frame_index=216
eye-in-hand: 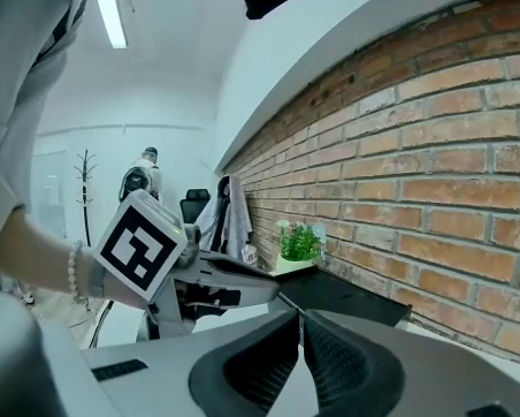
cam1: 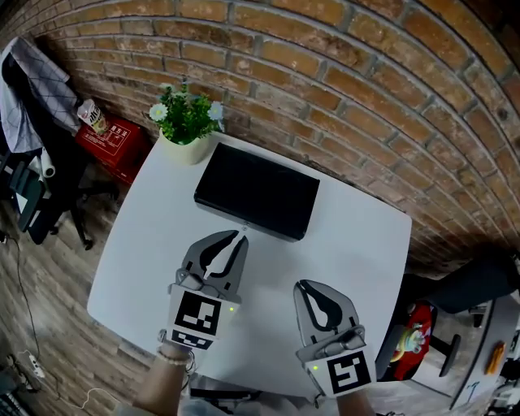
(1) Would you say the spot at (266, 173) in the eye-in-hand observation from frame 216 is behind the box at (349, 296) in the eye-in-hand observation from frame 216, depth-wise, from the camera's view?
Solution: yes
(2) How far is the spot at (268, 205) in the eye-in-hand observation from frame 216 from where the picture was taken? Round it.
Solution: 102 centimeters
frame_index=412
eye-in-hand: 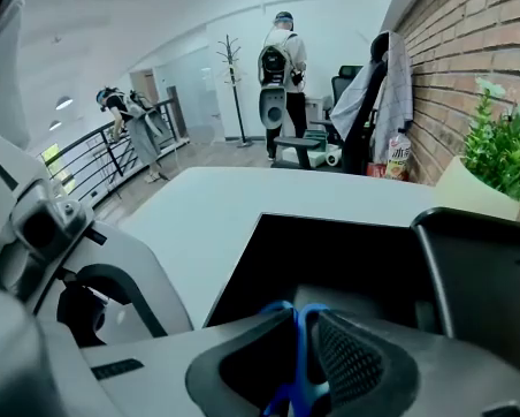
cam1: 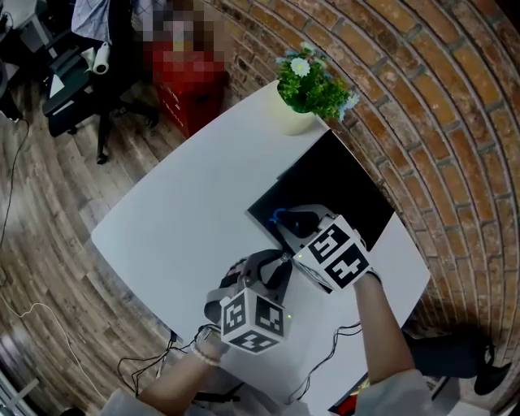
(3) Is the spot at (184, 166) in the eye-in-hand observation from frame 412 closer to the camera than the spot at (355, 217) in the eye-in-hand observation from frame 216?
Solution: no
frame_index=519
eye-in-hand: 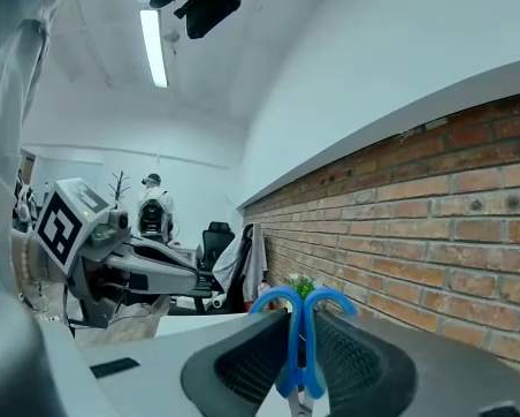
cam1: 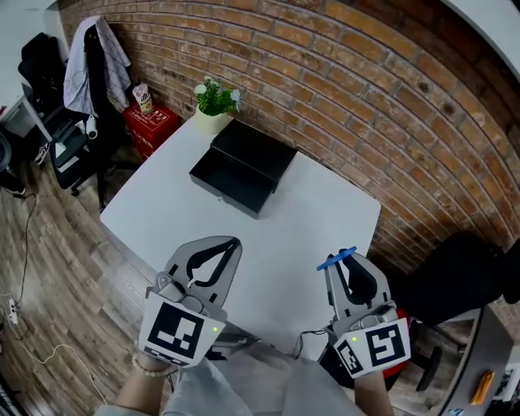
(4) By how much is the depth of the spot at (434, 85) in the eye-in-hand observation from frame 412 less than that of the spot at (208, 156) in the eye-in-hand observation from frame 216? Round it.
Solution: 249 centimeters
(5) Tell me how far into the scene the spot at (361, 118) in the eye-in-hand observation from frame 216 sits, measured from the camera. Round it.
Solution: 40 centimeters
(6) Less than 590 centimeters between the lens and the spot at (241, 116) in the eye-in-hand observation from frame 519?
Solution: yes
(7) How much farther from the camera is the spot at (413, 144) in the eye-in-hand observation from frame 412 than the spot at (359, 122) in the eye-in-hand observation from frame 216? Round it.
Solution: 19 centimeters
